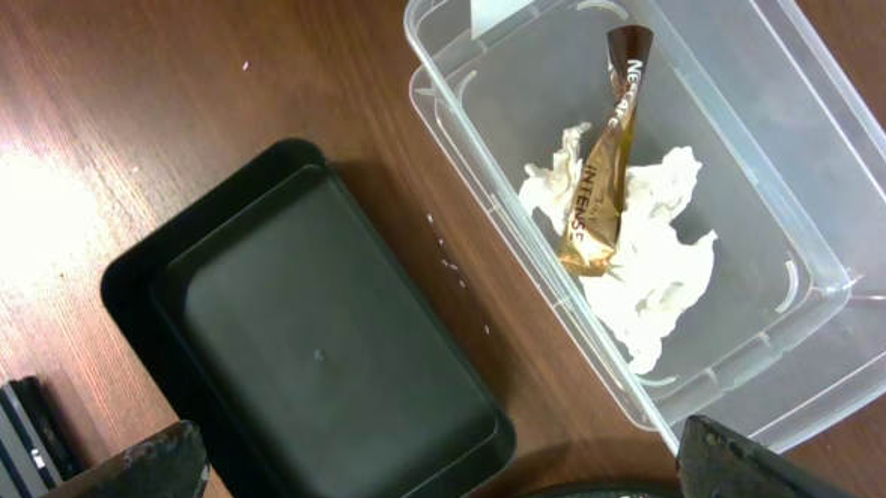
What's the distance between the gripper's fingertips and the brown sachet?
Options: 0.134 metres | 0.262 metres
0.262 metres
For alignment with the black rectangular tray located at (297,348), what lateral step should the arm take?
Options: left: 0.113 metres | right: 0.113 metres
left: 0.113 metres
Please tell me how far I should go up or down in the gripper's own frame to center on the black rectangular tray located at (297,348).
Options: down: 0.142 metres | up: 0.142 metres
down: 0.142 metres
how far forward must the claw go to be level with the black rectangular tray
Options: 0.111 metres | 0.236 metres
0.236 metres
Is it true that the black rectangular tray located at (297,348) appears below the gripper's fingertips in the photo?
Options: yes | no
no
